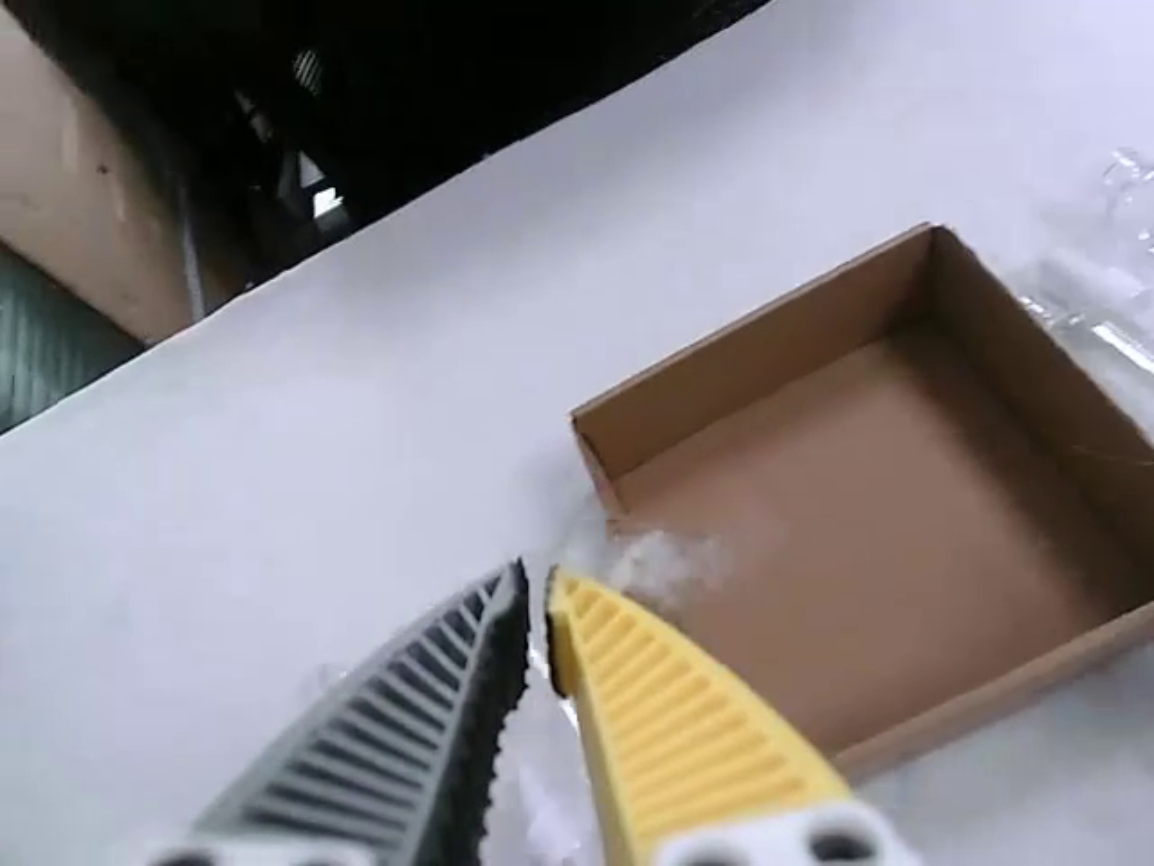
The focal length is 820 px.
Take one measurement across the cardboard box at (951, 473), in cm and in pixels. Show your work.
Real size ≈ 15.8 cm
Endpoints: (681, 616), (1104, 393)
Size in pixels = √((1104 - 681)² + (616 - 393)²) = 478 px
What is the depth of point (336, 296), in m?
0.435
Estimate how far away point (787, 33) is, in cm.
43.4
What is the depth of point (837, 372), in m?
0.336
